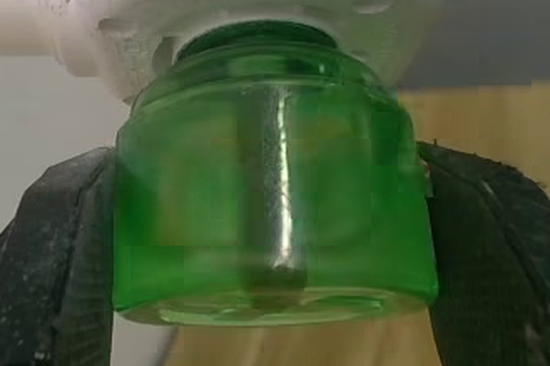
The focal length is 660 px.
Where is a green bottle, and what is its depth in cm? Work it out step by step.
Location: (269, 196)
Edge pixels: (116, 174), (423, 174)
Apparent size = 423 - 116 = 307 px
Actual size ≈ 3.9 cm
Distance from the camera = focal length * actual size / apparent size = 660 * 3.9 / 307 = 8.4 cm
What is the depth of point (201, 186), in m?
0.079
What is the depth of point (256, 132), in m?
0.080
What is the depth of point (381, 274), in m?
0.076
